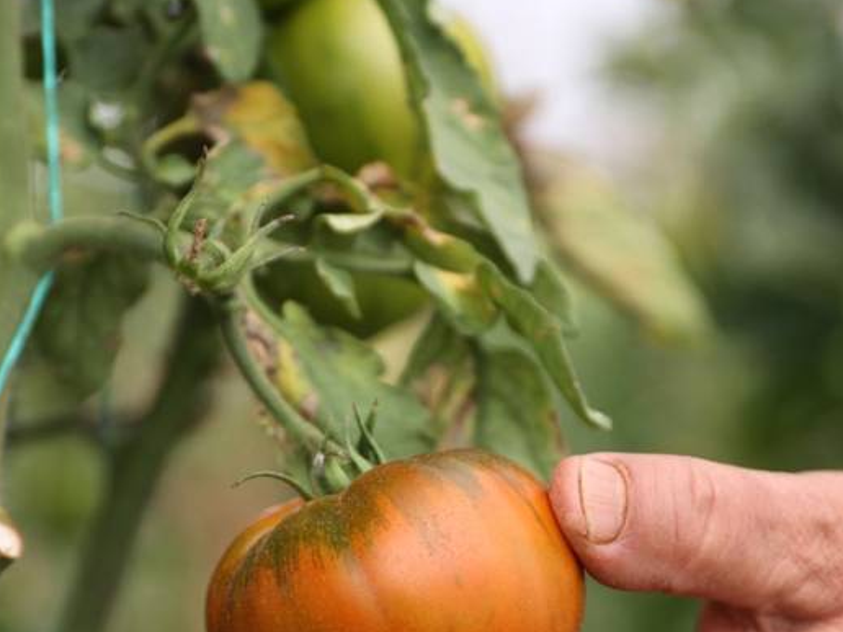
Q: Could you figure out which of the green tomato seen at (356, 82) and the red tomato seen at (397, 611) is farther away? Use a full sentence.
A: Of the green tomato seen at (356, 82) and the red tomato seen at (397, 611), the more distant from the viewpoint is the green tomato.
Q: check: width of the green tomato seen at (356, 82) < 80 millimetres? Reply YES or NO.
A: YES.
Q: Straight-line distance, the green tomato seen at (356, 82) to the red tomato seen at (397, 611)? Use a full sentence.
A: The green tomato seen at (356, 82) and the red tomato seen at (397, 611) are 15.2 centimetres apart.
